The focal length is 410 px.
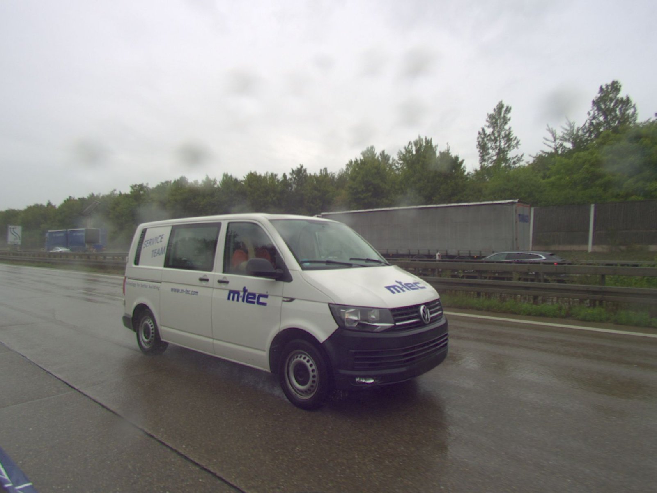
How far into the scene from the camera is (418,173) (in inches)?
1582

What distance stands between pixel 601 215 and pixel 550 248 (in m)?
12.7

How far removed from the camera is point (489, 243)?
22691 millimetres

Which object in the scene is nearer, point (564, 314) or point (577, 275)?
point (564, 314)

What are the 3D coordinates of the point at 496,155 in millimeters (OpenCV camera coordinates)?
(20635, -10978, 51252)

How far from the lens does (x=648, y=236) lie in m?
28.4

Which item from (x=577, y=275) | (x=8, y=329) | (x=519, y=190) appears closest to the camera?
(x=8, y=329)

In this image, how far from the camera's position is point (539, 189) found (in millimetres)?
32997

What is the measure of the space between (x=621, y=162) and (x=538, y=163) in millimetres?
10389

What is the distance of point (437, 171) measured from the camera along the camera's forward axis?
3858 centimetres

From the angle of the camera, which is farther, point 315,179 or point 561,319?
point 315,179

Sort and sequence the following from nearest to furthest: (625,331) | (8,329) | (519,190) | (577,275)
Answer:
(8,329) → (625,331) → (577,275) → (519,190)

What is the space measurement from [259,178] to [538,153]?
36.0 m

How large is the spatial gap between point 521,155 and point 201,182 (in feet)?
148

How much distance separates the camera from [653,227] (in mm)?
28210

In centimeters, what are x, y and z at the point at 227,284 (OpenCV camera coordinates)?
(-112, 41, 449)

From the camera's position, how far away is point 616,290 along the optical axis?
28.5 feet

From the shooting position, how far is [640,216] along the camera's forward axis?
2870cm

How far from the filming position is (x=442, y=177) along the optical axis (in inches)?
1510

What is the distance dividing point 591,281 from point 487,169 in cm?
4403

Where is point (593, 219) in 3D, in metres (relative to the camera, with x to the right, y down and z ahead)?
(19.18, -1.90, 30.35)

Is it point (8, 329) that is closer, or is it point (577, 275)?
point (8, 329)

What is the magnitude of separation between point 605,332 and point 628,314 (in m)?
0.56
